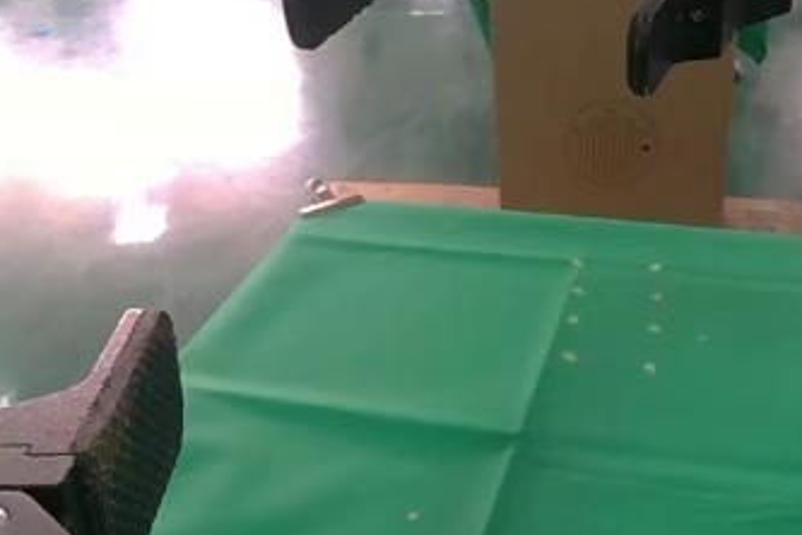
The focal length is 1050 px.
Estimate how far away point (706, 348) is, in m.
0.903
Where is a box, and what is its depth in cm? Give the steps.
Location: (610, 153)
Endpoints: (495, 88), (730, 108)
Size in pixels = √((730 − 495)² + (108 − 88)²) = 236 px
Actual size ≈ 36.5 cm
Depth = focal length × actual size ÷ size in pixels = 1050 × 36.5 ÷ 236 = 162.4 cm
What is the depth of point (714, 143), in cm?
165.7
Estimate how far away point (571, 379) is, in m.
0.877
